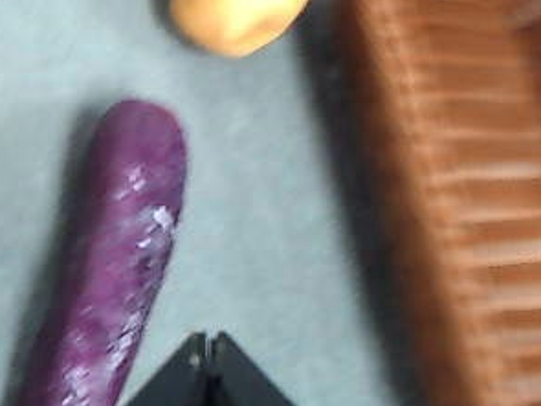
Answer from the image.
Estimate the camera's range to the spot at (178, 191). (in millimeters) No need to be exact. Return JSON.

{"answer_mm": 299}

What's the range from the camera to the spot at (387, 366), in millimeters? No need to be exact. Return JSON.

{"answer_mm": 373}

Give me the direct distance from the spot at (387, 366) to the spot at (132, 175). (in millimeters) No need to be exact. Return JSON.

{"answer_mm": 155}

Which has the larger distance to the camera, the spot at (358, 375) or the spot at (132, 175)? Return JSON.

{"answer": "spot at (358, 375)"}

